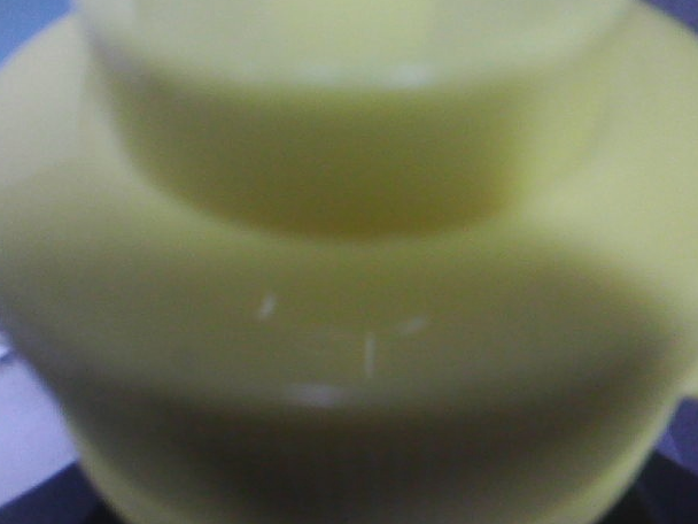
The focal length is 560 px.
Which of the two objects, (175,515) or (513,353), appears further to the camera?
(513,353)

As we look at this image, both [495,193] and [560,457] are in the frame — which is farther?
[495,193]

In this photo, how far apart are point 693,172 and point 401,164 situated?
0.582ft

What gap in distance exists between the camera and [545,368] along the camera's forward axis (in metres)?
0.174

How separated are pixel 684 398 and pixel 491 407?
13.8 centimetres

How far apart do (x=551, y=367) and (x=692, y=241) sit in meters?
0.208

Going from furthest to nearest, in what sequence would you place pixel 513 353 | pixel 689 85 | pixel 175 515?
pixel 689 85
pixel 513 353
pixel 175 515

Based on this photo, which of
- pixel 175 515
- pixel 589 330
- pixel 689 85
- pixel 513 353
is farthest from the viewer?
pixel 689 85

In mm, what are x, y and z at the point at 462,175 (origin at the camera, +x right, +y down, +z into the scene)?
(75, -57, 374)

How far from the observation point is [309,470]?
0.180 meters

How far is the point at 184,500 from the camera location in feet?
0.231

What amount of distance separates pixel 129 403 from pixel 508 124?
0.277 meters

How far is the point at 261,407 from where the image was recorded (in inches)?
3.73

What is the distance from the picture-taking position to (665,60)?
36.5 cm

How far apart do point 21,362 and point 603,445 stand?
248mm

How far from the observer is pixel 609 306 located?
0.312m

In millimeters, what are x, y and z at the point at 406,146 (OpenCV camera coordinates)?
(38, -76, 370)

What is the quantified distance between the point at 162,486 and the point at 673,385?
284 mm

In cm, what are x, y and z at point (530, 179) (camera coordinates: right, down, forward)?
(12.0, -5.4, 37.5)

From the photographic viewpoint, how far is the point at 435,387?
101mm

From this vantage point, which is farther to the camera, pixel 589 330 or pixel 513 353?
pixel 589 330

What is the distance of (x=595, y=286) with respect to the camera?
325 mm

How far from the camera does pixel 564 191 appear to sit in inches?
14.59
